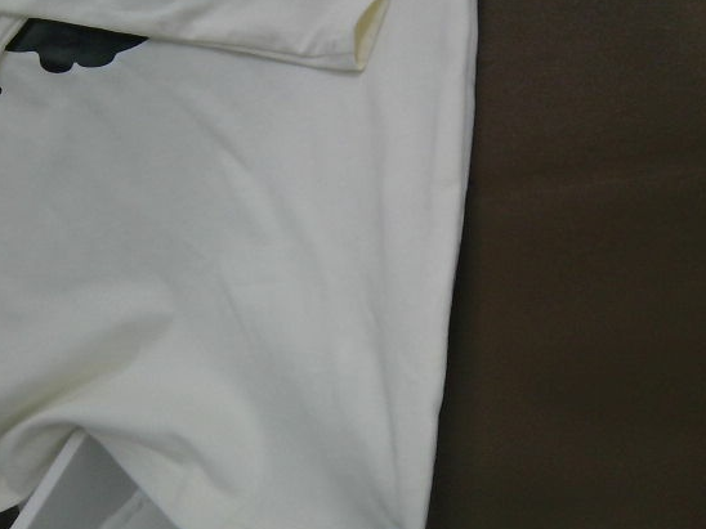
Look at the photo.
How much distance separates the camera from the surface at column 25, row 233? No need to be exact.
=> ~0.36 m
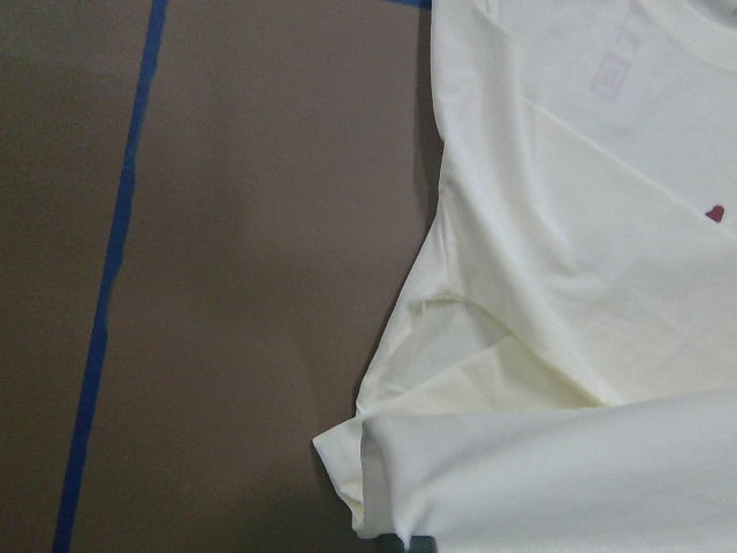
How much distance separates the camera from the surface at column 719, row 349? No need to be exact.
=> ~0.34 m
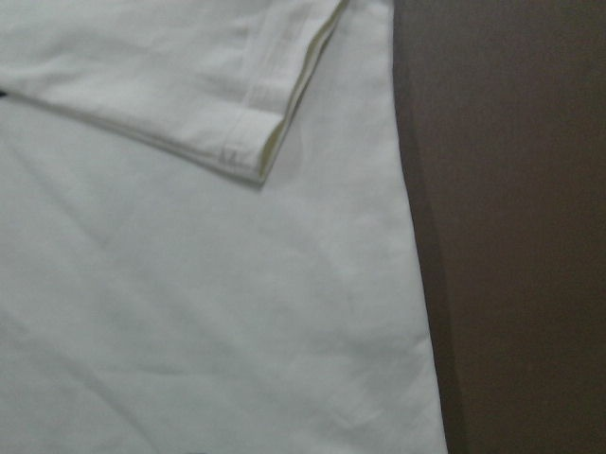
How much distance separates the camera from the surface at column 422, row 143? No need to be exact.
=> ~0.19 m
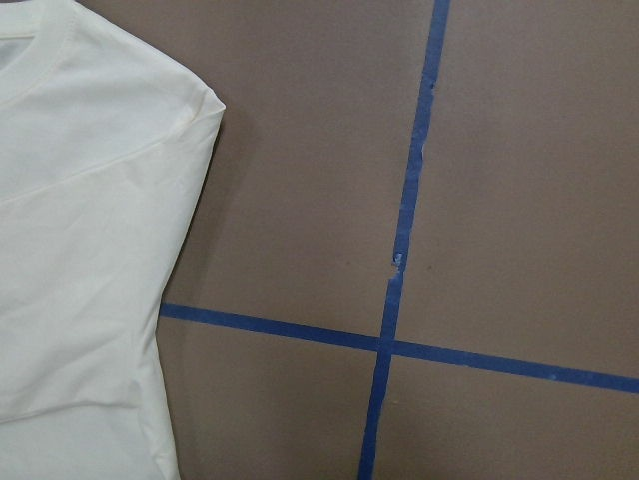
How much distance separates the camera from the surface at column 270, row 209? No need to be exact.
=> ~0.32 m
